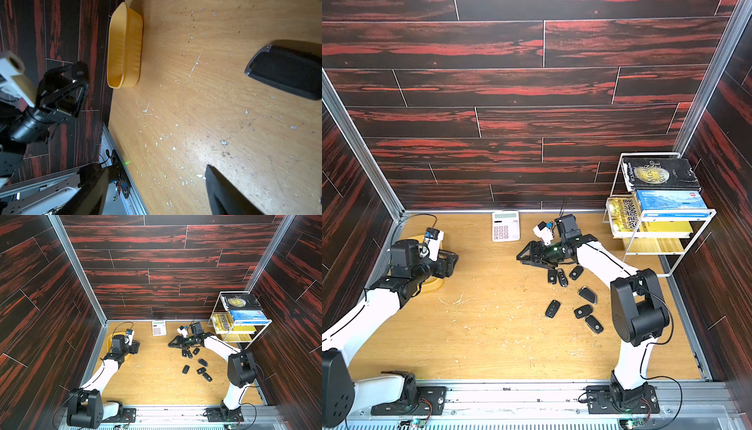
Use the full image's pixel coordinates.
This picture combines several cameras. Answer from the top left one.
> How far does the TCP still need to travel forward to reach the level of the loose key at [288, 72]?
Approx. 0.070 m
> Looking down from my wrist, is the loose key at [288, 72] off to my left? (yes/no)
No
